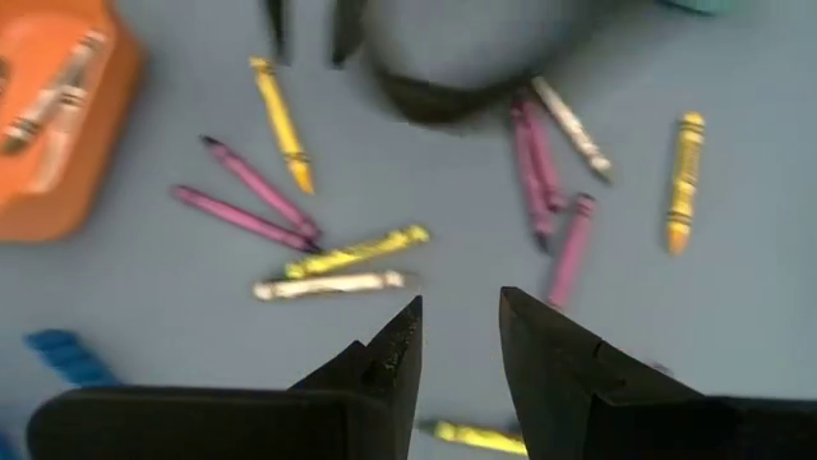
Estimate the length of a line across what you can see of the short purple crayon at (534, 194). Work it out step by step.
True span: about 8.8 cm
Edges: (513, 108), (547, 246)
Apparent span = sqrt((547 - 513)^2 + (246 - 108)^2) = 142 px
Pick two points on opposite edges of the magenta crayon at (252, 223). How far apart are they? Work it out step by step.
True span: about 9.1 cm
Edges: (172, 189), (318, 251)
Apparent span = sqrt((318 - 172)^2 + (251 - 189)^2) = 159 px
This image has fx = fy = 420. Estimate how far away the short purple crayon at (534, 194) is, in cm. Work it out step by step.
Depth = focal length * true span / apparent span = 420 * 8.8 / 142 = 26.0 cm
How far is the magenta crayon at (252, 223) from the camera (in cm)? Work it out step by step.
Depth = focal length * true span / apparent span = 420 * 9.1 / 159 = 24.0 cm
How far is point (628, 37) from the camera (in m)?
0.275
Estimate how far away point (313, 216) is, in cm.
24.1
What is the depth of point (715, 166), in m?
0.260
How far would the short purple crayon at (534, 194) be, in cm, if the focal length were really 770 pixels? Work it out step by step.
Depth = focal length * true span / apparent span = 770 * 8.8 / 142 = 47.7 cm
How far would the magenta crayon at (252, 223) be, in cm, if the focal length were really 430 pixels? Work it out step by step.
Depth = focal length * true span / apparent span = 430 * 9.1 / 159 = 24.6 cm
